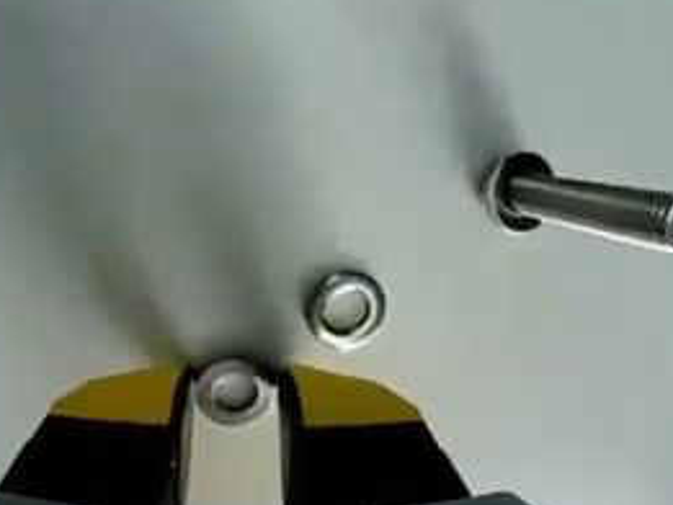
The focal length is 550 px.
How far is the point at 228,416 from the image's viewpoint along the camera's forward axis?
0.126 metres

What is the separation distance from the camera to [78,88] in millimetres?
103

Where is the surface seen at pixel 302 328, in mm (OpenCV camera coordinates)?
(-7, 18, 127)

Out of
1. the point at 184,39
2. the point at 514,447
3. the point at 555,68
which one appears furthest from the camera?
the point at 514,447

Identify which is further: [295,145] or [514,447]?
[514,447]

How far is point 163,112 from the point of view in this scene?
10.9 cm

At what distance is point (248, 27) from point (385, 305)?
0.234 feet

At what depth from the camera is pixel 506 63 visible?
0.413ft

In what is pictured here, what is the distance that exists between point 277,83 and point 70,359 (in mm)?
80

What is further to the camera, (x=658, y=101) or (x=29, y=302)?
(x=658, y=101)

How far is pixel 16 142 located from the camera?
0.337 feet

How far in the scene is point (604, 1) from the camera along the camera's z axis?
0.130 metres

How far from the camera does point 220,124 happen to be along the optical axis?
112mm

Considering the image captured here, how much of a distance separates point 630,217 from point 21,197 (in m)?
0.121

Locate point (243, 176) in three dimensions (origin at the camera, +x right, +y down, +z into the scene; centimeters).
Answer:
(-2.0, -1.6, 11.6)

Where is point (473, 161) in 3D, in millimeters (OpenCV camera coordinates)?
(33, -21, 129)

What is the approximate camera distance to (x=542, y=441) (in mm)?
156

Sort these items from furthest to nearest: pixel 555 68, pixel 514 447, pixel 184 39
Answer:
pixel 514 447 → pixel 555 68 → pixel 184 39

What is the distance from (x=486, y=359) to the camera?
0.466 ft

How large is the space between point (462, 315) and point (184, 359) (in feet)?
0.225

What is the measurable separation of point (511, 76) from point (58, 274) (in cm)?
11.8

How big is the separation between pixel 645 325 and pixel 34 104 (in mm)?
185

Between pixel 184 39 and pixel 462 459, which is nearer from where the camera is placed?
pixel 184 39
